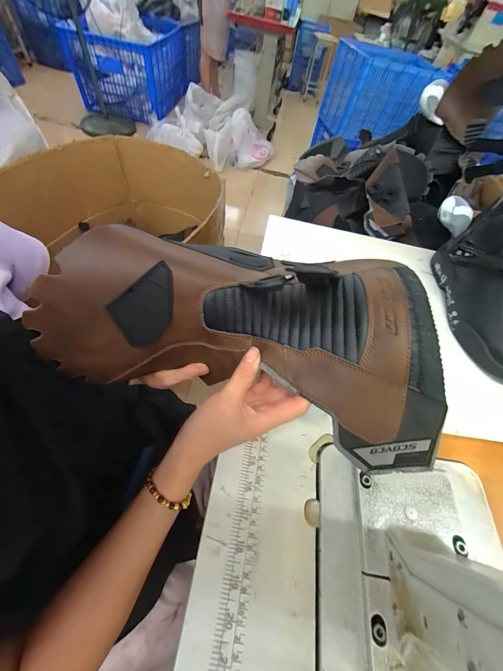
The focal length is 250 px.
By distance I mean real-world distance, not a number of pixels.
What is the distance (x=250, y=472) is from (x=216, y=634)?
12.5 cm

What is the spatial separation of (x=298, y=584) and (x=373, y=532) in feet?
0.29

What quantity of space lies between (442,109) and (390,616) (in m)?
1.07

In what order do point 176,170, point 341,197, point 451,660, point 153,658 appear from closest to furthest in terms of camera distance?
point 451,660, point 153,658, point 341,197, point 176,170

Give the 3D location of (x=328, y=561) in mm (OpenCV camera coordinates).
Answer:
(77, 224, 243)

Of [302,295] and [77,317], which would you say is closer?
[77,317]

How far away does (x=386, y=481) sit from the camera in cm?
27.0

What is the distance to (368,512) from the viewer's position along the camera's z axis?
255mm

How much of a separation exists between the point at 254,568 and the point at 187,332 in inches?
9.42

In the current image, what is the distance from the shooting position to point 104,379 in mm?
259

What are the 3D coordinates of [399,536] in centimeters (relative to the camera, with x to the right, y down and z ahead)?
(14.2, 19.2, 23.4)

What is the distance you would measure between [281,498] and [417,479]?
15.2 cm

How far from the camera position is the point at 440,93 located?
651 mm

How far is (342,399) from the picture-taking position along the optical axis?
21.4 cm

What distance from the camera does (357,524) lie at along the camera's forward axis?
256 mm

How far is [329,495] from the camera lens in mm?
273

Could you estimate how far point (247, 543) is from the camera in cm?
24.4

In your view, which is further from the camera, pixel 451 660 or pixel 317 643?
pixel 317 643

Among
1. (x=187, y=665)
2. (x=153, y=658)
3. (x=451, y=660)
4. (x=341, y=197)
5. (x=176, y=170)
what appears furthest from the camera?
(x=176, y=170)

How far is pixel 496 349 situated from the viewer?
376 millimetres

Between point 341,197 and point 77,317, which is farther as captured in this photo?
point 341,197

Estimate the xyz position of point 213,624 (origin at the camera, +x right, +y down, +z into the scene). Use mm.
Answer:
(-33, 253, 215)

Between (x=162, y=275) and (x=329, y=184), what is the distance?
618mm
